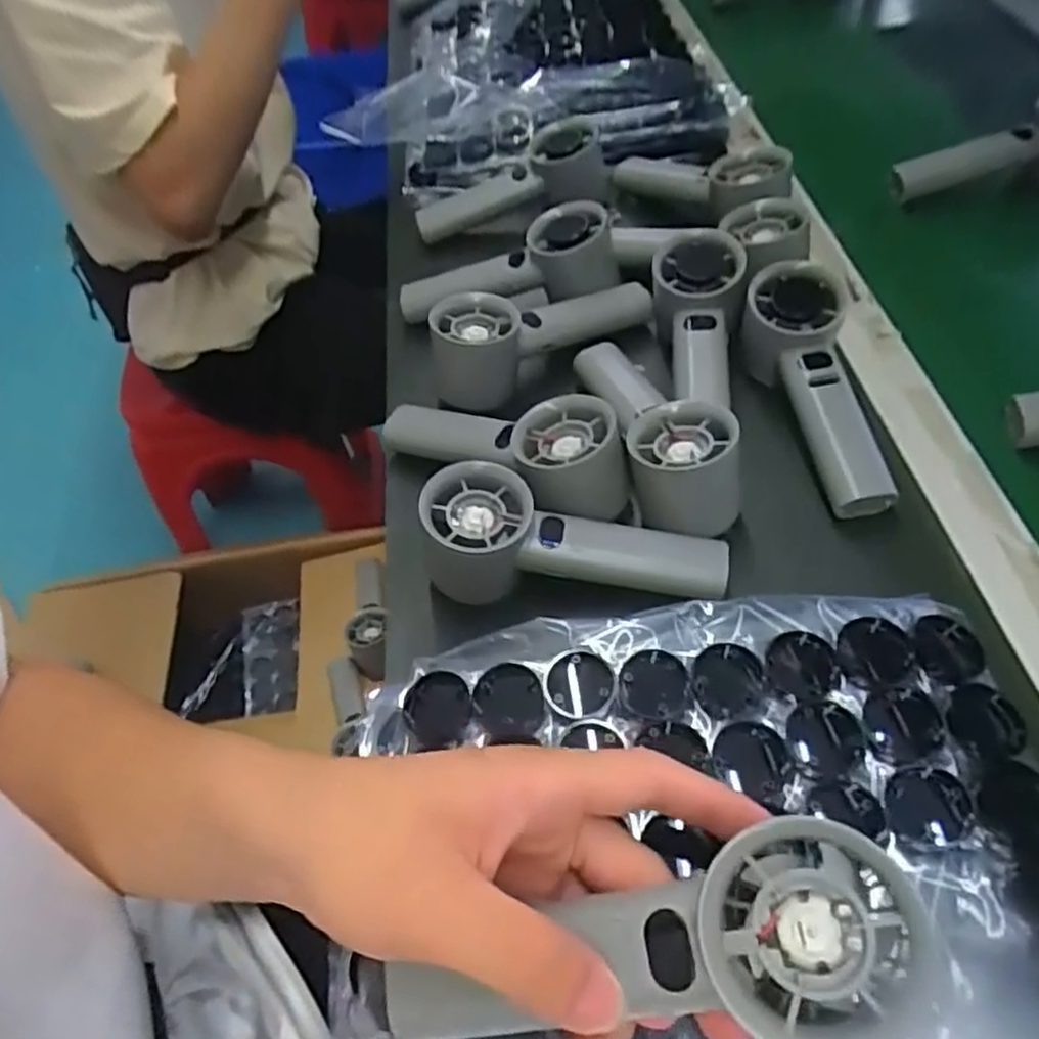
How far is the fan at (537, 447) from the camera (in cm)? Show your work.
Endpoints: (383, 429), (628, 475)
Physical size ≈ 14.7 cm
Size in pixels = √((628 - 383)² + (475 - 429)²) = 249 px
Focal length ≈ 770 px
Distance = focal length × physical size / size in pixels = 770 × 14.7 / 249 = 45.5 cm
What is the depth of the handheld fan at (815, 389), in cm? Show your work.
Endpoints: (778, 262), (845, 520)
Physical size ≈ 15.5 cm
Size in pixels = √((845 - 778)² + (520 - 262)²) = 267 px
Distance = focal length × physical size / size in pixels = 770 × 15.5 / 267 = 44.7 cm
